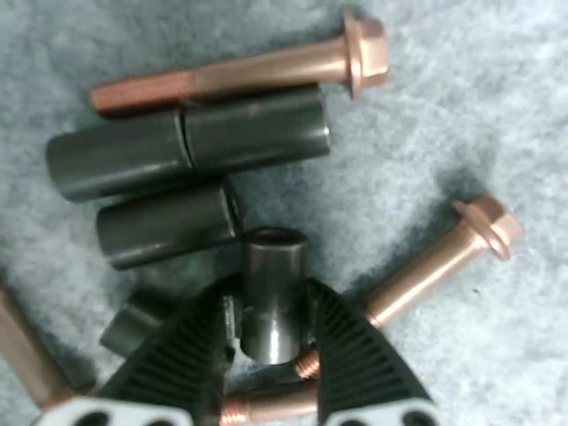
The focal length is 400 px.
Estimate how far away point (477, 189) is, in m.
0.109
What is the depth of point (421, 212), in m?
0.111
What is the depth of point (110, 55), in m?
0.101
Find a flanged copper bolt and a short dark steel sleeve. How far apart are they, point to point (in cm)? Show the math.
Flanged copper bolt: at (240, 72), depth ≈ 9.4 cm
Short dark steel sleeve: at (272, 258), depth ≈ 9.8 cm
Offset across the image ≈ 4.5 cm
Depth offset = 9.8 − 9.4 = 0.4 cm
Distance = √(offset across the image² + depth offset²) = √(4.5² + 0.4²) = 4.5 cm
